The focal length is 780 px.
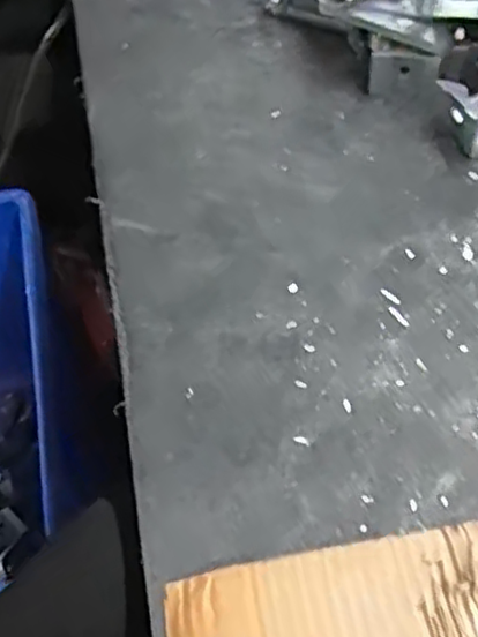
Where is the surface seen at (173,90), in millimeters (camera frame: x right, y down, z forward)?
(-46, -160, 565)

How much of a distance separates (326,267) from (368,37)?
0.668 feet

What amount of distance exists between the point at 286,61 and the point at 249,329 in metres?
0.243

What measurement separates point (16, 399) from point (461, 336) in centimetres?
65.9

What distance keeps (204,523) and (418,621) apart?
0.105 metres

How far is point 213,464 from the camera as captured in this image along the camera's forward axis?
384 millimetres

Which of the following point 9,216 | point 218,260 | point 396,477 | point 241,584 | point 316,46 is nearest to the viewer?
point 241,584

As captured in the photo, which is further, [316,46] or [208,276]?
[316,46]

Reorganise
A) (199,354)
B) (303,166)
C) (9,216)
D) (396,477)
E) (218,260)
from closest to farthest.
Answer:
(396,477) → (199,354) → (218,260) → (303,166) → (9,216)

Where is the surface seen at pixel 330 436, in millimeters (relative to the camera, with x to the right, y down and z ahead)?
(46, 59, 387)

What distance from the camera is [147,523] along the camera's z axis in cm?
36.3

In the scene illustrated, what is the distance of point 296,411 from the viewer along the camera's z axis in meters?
0.396

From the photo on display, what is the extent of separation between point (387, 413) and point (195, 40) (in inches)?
13.55

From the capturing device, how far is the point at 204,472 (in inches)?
15.02

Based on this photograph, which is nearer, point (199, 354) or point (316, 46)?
point (199, 354)

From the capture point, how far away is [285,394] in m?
0.403

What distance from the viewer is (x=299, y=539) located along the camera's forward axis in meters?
0.357

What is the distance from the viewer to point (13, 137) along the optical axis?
0.775 metres

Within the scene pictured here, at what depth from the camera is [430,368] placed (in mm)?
408

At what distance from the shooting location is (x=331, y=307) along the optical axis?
0.438m

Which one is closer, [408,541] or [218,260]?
[408,541]

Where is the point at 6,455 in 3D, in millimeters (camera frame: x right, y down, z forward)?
(-255, 150, 851)

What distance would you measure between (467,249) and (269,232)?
11.6cm
